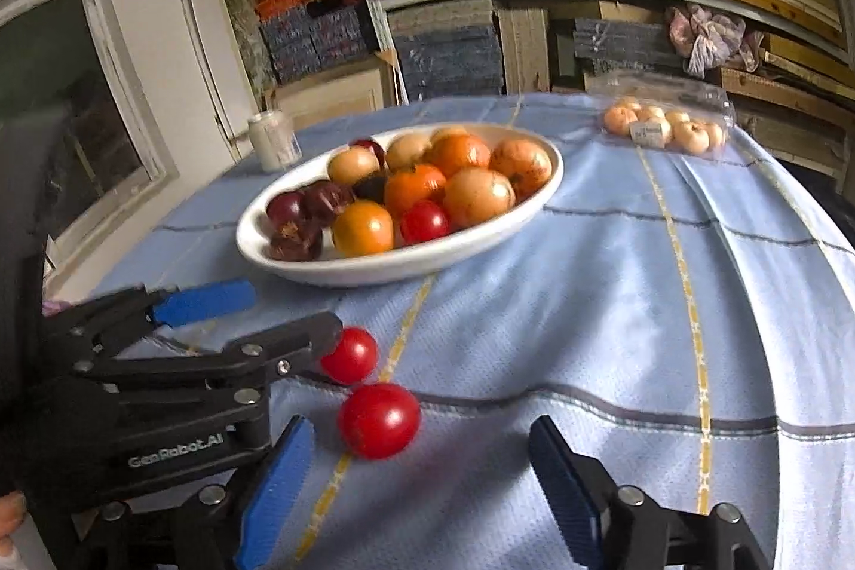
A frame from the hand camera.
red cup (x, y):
no red cup in this image
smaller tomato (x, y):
(x=351, y=355)
